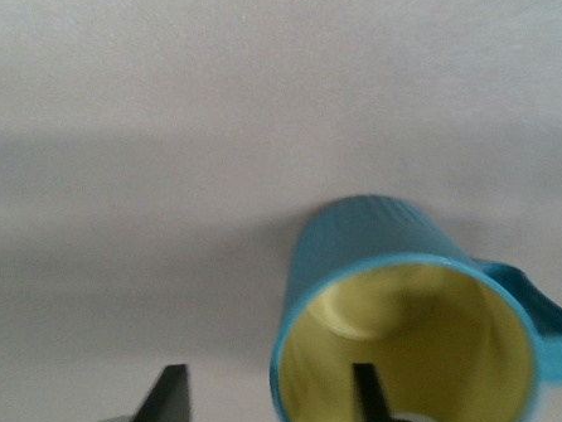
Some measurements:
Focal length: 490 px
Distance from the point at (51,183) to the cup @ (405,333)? 19 centimeters
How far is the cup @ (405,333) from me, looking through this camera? 25 centimeters
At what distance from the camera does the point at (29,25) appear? 23 centimeters
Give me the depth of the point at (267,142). 24 centimeters
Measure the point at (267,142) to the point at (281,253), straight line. 6 centimeters
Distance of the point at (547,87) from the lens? 23 centimeters
